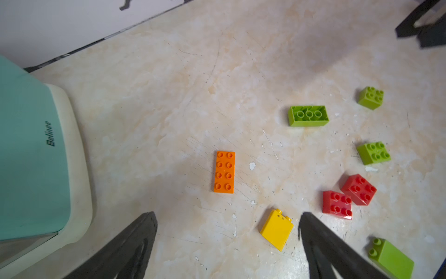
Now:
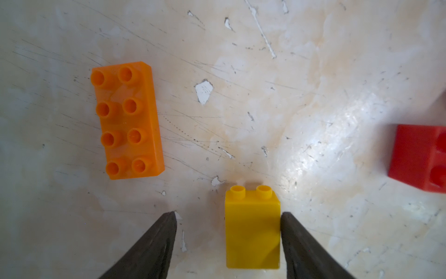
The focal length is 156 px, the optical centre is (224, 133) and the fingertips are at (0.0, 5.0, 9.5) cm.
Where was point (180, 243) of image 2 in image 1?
[233, 231]
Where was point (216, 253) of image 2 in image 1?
[249, 240]
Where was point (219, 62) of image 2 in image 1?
[258, 157]
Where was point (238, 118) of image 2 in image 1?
[264, 178]
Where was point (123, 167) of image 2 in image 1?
[222, 186]
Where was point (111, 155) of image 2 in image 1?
[218, 181]
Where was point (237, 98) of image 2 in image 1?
[264, 170]
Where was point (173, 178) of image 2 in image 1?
[235, 198]
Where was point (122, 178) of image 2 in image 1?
[219, 191]
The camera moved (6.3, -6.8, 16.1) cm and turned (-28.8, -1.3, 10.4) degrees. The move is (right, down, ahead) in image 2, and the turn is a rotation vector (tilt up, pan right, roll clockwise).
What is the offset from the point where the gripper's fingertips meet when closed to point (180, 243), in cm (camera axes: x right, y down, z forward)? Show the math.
In image 1: (233, 231)
Lens distortion: small
Corrected for the turn = (233, 231) rotated by (28.8, 1.3, -10.4) degrees = (243, 140)
Parallax in y = 140 - 243 = -103 px
Pixels from centre = 140 - 133 = 7 px
Depth = (focal length · move down - pixels from centre · move ahead) / parallax = (156 · (-6.8) - 7 · 16.1) / (-103) = (-1060.8 - 112.7) / (-103) = -1173.5 / (-103) = 11.4 cm
Right of the camera ≈ -3.3 cm
Down from the camera ≈ 7.6 cm
Offset = (right, down, depth) - fingertips = (-3.3, 7.6, 11.4) - (0.0, 5.0, 9.5) = (-3.3, 2.6, 1.9) cm
Is that point where the fingertips would close? no
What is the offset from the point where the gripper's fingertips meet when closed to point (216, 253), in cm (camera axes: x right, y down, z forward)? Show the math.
In image 1: (249, 240)
Lens distortion: small
Corrected for the turn = (249, 240) rotated by (28.8, 1.3, -10.4) degrees = (258, 144)
Parallax in y = 144 - 253 = -109 px
Pixels from centre = 144 - 133 = 11 px
Depth = (focal length · move down - pixels from centre · move ahead) / parallax = (156 · (-6.8) - 11 · 16.1) / (-109) = (-1060.8 - 177.1) / (-109) = -1237.9 / (-109) = 11.4 cm
Right of the camera ≈ -0.6 cm
Down from the camera ≈ 8.3 cm
Offset = (right, down, depth) - fingertips = (-0.6, 8.3, 11.4) - (0.0, 5.0, 9.5) = (-0.6, 3.3, 1.9) cm
Is that point where the fingertips would close? no
